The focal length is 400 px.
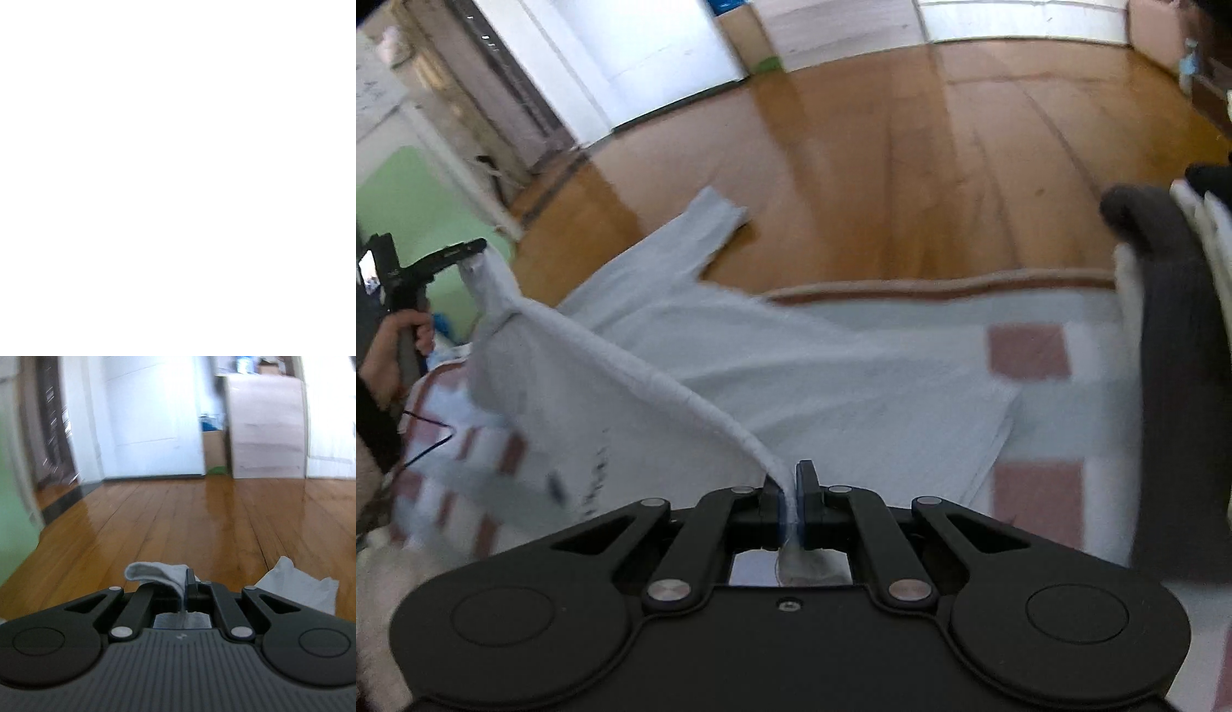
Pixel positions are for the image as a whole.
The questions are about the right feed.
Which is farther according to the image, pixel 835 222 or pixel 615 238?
pixel 615 238

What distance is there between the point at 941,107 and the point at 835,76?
436 mm

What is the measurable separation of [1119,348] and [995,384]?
0.120 m

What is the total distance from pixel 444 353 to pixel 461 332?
10.14 inches

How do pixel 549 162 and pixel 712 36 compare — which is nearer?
pixel 712 36

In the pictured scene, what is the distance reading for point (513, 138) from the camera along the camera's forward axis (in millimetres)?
1710

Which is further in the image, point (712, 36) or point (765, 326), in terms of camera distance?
point (712, 36)

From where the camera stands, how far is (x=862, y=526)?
79mm

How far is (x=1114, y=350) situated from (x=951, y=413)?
154 mm

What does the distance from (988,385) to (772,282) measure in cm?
27.4

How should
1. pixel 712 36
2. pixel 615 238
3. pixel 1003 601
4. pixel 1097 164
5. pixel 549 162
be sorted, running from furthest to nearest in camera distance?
1. pixel 549 162
2. pixel 712 36
3. pixel 615 238
4. pixel 1097 164
5. pixel 1003 601

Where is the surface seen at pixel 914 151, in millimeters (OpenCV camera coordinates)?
(187, -327, 516)

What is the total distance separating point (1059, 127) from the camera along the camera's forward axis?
1.438 feet

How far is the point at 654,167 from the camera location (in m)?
0.909

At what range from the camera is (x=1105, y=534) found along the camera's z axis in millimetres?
191

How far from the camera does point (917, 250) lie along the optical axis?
40.5cm

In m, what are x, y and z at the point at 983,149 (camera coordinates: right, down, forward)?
(0.280, -0.318, 0.466)

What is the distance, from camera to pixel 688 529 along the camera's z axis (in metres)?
0.076

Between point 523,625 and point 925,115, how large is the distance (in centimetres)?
76.8

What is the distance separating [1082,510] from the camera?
208 millimetres

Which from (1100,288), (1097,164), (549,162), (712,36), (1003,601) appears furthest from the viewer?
(549,162)

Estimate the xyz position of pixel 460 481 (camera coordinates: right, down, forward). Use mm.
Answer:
(-565, 190, 510)

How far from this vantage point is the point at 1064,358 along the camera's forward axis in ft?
0.879
